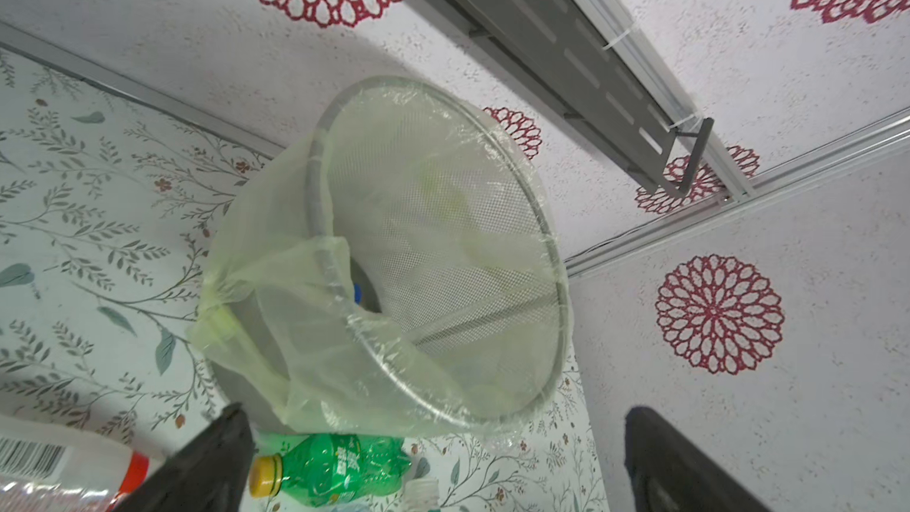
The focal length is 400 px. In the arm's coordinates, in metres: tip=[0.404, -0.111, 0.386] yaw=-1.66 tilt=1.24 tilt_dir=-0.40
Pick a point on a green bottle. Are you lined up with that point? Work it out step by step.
Green bottle: at (337, 468)
Where the gripper would land if lowered vertically: (139, 497)
Offset right in the image ≈ 0.143 m
Offset up in the image ≈ 0.024 m
Image right, in the arm's axes = (cos(yaw), sin(yaw)) = (cos(-1.66), sin(-1.66)) = (-0.089, -0.996)
Image up, in the arm's axes = (-sin(yaw), cos(yaw)) = (0.996, -0.089)
Move = offset right × image right + offset up × image up = 0.143 × (-0.089, -0.996) + 0.024 × (0.996, -0.089) = (0.011, -0.145) m
New position = tip + move = (0.404, -0.111) + (0.011, -0.145) = (0.415, -0.256) m
Distance to move = √(0.011² + (-0.145)²) = 0.145 m
Lined up (within 0.02 m)? 0.145 ≥ 0.02, so no
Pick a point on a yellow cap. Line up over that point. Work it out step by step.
Yellow cap: at (266, 473)
Where the gripper would land if lowered vertically: (139, 497)
Offset right in the image ≈ 0.084 m
Offset up in the image ≈ 0.018 m
Image right, in the arm's axes = (cos(yaw), sin(yaw)) = (cos(-1.66), sin(-1.66)) = (-0.089, -0.996)
Image up, in the arm's axes = (-sin(yaw), cos(yaw)) = (0.996, -0.089)
Move = offset right × image right + offset up × image up = 0.084 × (-0.089, -0.996) + 0.018 × (0.996, -0.089) = (0.010, -0.085) m
New position = tip + move = (0.404, -0.111) + (0.010, -0.085) = (0.414, -0.196) m
Distance to move = √(0.010² + (-0.085)²) = 0.086 m
Lined up already (within 0.02 m)? 0.086 ≥ 0.02, so no
